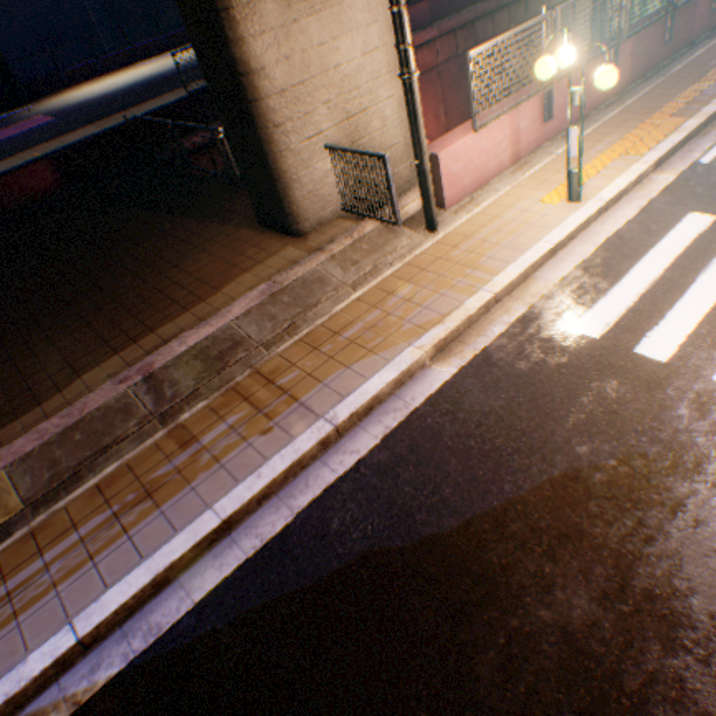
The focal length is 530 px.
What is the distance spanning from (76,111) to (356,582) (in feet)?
90.8

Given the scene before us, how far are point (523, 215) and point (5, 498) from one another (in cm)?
792

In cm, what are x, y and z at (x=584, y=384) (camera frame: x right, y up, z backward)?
(244, -28, -570)

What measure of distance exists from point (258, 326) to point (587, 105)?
326 inches

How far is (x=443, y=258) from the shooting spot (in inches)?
310

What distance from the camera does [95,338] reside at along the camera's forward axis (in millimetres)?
8089

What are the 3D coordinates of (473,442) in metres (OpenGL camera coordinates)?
(1.19, -0.86, -5.46)

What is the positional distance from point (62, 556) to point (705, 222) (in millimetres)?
9008

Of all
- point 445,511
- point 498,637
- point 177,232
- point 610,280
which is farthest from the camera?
point 177,232

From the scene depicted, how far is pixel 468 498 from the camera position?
498cm

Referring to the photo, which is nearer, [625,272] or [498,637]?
[498,637]

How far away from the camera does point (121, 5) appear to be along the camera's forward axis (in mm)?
42778

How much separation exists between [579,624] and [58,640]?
14.1ft

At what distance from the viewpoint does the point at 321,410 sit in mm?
6016

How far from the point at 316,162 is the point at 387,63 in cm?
214

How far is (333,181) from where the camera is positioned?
9003 mm

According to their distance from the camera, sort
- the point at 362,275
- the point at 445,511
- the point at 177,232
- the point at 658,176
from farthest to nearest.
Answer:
the point at 177,232 > the point at 658,176 > the point at 362,275 > the point at 445,511

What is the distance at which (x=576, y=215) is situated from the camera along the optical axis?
7.94 m

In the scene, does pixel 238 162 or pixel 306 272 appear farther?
pixel 238 162

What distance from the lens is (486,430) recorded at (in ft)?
18.2

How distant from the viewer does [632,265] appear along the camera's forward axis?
7.07m

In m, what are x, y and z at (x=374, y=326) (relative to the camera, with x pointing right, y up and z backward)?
(0.22, 0.42, -6.99)

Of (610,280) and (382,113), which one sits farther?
(382,113)
